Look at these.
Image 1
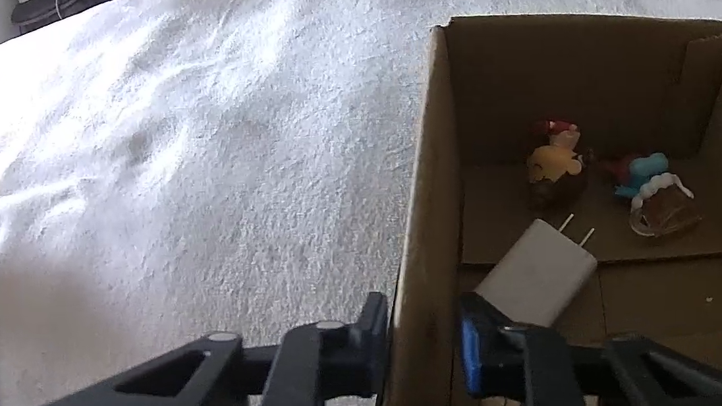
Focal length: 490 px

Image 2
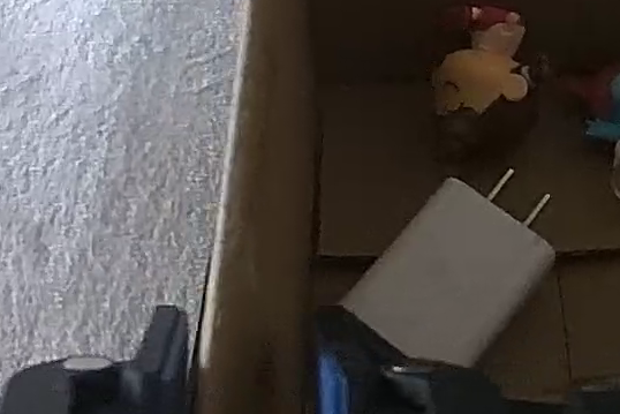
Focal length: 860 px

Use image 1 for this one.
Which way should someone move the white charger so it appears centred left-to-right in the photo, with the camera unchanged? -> left
